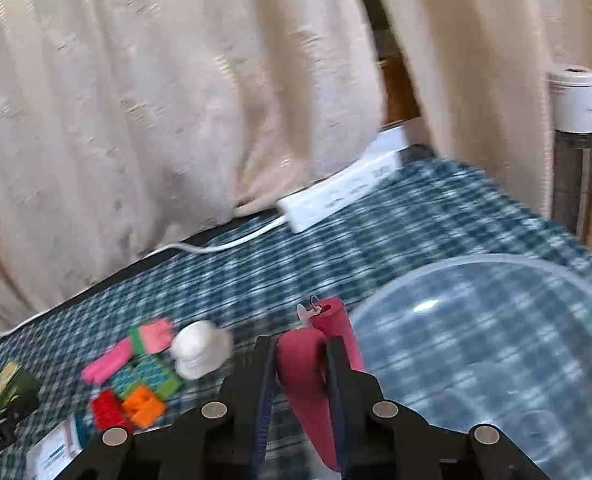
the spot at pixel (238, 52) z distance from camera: 16.6 in
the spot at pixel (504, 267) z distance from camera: 9.0 in
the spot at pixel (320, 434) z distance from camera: 4.7 in
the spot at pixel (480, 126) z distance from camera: 18.2 in
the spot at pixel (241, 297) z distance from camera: 14.7 in
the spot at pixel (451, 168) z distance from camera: 16.8 in
